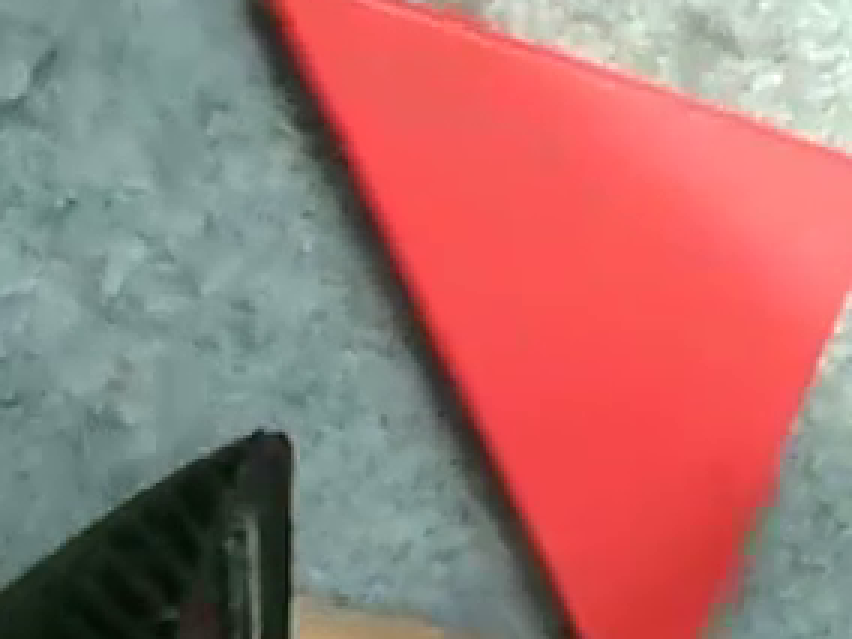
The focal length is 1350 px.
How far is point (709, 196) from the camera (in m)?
0.138
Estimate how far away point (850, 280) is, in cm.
14.1
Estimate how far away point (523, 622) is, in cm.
15.5
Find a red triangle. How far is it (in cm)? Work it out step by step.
Position in the image: (631, 262)
Opposite edges: (443, 354), (847, 156)
Apparent size = sqrt((847 - 443)^2 + (354 - 156)^2) = 450 px
Physical size: about 4.6 cm
Depth = focal length * physical size / apparent size = 1350 * 4.6 / 450 = 13.8 cm
